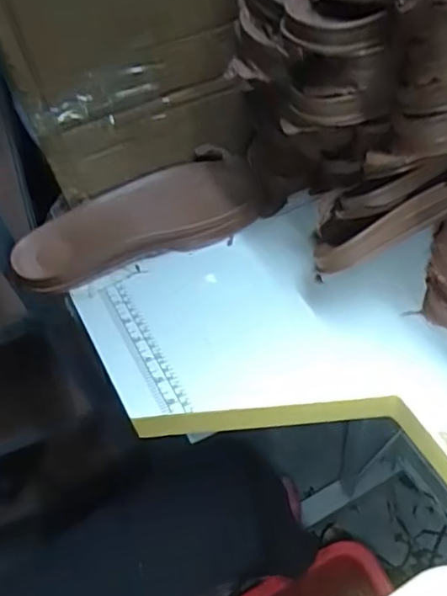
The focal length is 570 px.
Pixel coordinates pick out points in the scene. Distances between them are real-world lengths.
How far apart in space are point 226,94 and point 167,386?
0.360 metres

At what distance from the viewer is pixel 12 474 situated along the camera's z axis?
113.1 centimetres

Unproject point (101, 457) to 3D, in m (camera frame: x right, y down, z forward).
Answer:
(-0.243, 0.321, 1.130)

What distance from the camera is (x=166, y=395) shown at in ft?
1.633

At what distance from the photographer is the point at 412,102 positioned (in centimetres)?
40.1

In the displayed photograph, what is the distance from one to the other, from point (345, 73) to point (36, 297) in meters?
0.494

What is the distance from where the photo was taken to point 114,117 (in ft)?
2.197

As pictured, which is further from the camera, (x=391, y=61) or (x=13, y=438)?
(x=13, y=438)

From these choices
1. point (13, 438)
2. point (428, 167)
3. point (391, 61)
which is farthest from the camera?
point (13, 438)

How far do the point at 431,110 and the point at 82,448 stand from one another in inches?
36.89

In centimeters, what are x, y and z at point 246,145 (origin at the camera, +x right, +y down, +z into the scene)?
(2.9, -17.2, 68.0)

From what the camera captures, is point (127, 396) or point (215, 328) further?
point (215, 328)

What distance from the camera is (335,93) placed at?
44.9 centimetres

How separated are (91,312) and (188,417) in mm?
170

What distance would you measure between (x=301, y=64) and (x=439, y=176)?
13.7 centimetres

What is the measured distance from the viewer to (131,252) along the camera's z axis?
61.4cm

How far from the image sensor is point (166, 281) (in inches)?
24.96

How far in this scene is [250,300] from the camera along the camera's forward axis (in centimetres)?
67.7

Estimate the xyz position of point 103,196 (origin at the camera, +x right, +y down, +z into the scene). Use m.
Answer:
(-0.130, -0.109, 0.667)

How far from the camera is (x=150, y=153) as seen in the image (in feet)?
2.293

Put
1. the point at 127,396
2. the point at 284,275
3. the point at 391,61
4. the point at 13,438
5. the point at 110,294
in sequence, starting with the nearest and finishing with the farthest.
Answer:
the point at 391,61
the point at 127,396
the point at 110,294
the point at 284,275
the point at 13,438

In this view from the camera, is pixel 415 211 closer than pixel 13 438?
Yes

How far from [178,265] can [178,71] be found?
8.31 inches
